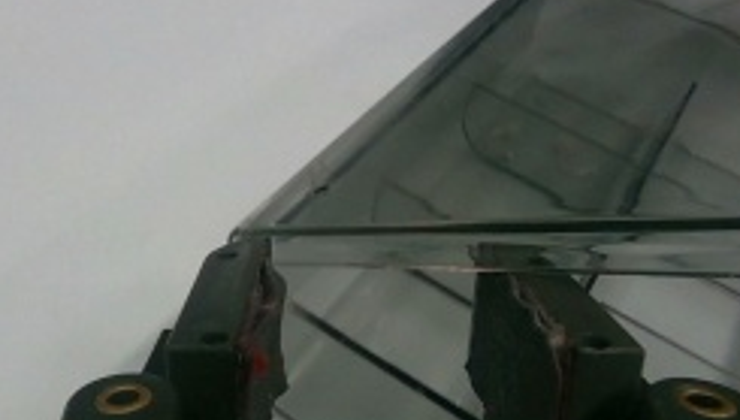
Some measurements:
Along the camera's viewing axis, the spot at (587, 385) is 74 mm out.
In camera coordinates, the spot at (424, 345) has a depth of 177 mm.
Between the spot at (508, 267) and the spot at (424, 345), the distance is 81 mm.
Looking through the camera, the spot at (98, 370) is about 156 mm away.
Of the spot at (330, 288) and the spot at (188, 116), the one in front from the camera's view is the spot at (330, 288).
